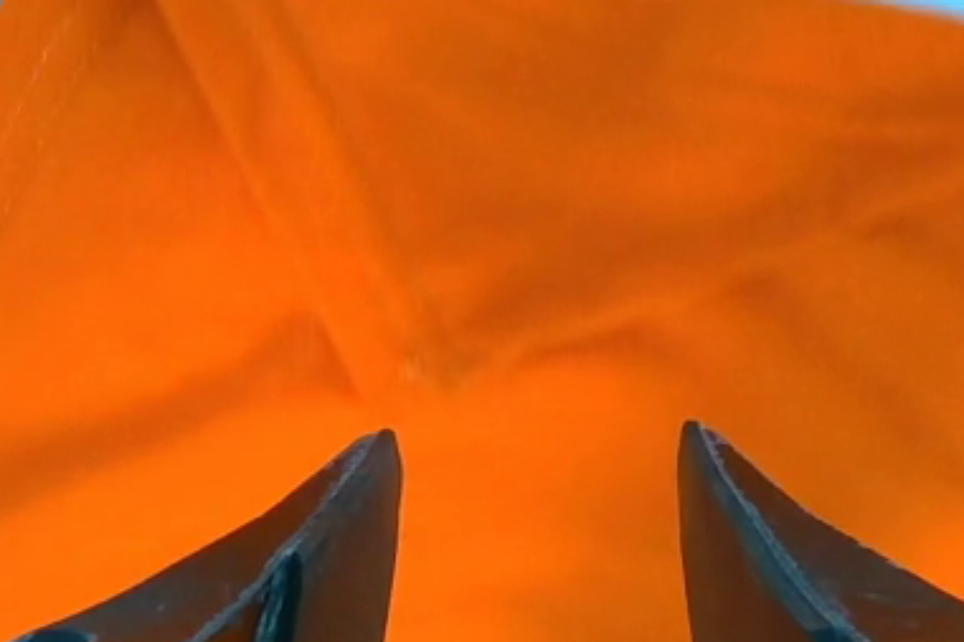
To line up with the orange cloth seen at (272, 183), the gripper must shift left.
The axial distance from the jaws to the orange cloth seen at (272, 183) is 6.5 cm.
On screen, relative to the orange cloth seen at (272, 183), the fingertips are lower.
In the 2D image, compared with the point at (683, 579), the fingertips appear higher.
